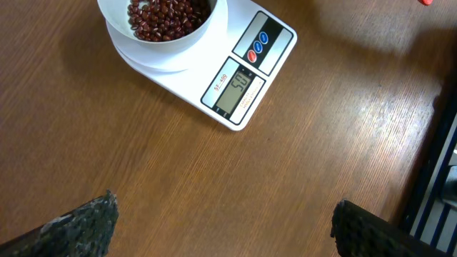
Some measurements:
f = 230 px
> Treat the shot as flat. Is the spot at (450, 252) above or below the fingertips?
below
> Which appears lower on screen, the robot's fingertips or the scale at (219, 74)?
the robot's fingertips
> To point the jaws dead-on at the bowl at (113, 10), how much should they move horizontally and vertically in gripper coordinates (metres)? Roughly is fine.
left: 0.12; up: 0.08
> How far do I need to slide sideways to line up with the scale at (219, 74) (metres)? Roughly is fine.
left: 0.01
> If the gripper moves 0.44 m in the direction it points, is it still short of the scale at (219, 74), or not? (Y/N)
N
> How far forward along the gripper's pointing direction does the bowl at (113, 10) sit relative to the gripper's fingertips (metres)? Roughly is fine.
0.19
